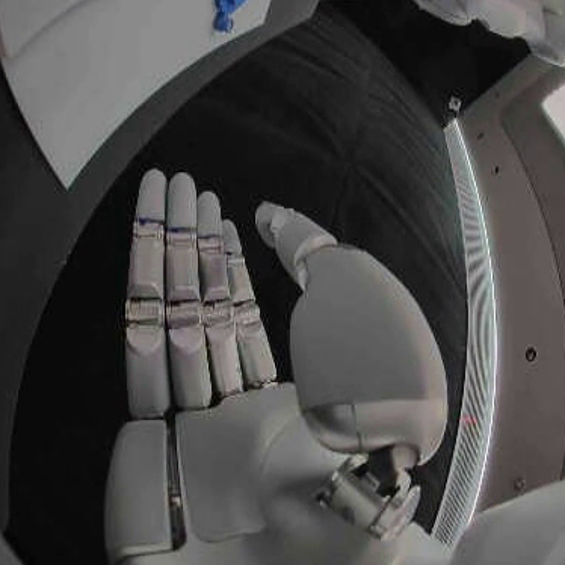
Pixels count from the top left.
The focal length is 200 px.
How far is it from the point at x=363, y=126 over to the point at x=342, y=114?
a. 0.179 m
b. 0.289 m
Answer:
a. 0.179 m
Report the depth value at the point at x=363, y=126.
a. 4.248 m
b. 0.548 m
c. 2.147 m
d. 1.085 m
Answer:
d. 1.085 m
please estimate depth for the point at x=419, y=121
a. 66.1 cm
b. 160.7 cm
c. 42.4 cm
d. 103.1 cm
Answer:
b. 160.7 cm
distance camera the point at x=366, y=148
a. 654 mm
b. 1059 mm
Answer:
b. 1059 mm
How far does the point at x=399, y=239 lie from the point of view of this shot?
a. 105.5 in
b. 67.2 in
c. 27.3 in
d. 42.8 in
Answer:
d. 42.8 in
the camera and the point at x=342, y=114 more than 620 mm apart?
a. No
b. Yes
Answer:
b. Yes
